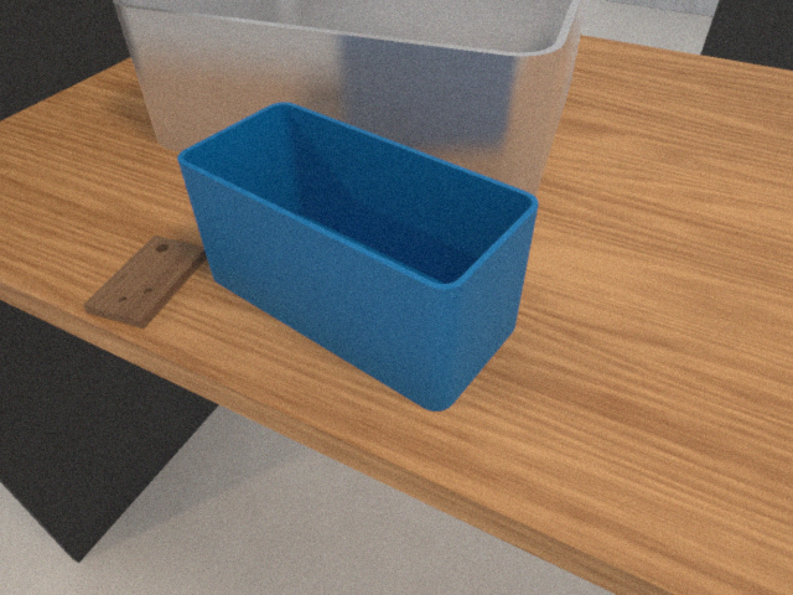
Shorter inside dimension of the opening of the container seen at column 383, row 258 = 86 mm
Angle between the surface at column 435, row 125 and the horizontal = 90°
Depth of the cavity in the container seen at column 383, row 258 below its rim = 90 mm
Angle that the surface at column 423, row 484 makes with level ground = 89°
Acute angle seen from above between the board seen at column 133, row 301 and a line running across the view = 71°
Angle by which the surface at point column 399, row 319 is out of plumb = 0°
